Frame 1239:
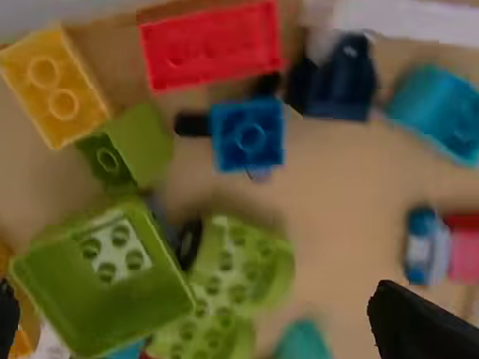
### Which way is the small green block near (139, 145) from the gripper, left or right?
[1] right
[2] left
[2] left

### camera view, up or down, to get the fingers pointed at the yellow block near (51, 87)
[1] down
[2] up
[2] up

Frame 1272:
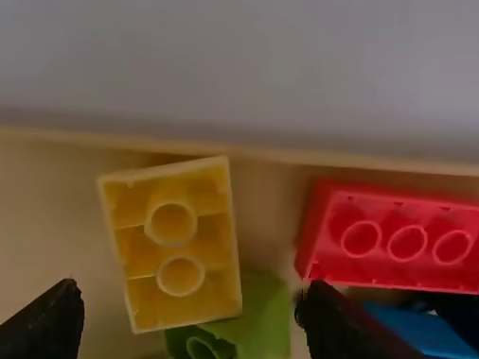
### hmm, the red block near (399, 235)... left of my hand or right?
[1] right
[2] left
[1] right

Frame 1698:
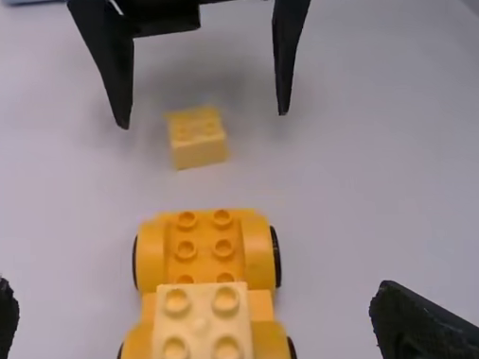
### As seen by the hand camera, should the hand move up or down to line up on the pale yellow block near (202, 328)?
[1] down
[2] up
[1] down

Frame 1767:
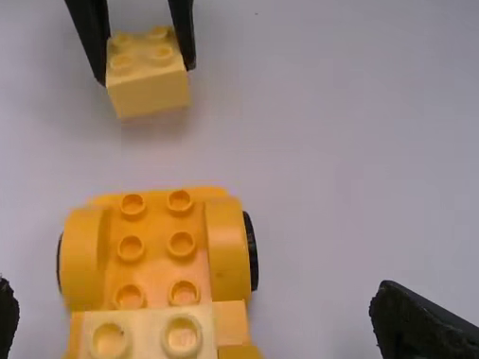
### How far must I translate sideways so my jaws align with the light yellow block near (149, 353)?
left 0.4 inches

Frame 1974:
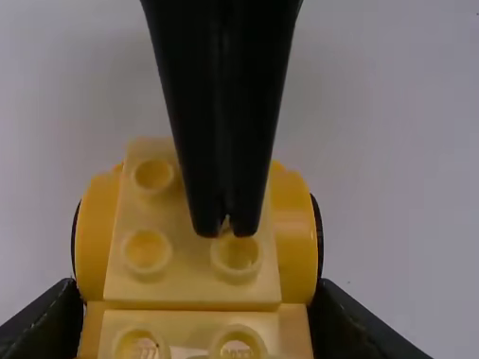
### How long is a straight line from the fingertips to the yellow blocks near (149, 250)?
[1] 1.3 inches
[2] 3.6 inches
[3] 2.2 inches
[1] 1.3 inches

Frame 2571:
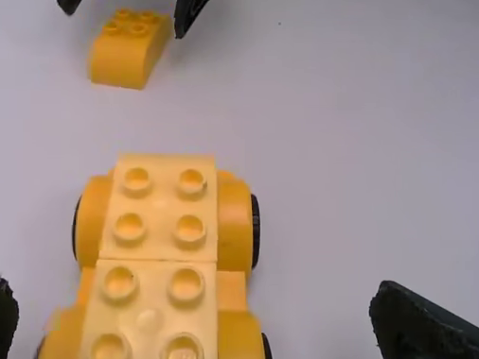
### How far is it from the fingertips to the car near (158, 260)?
0.5 inches

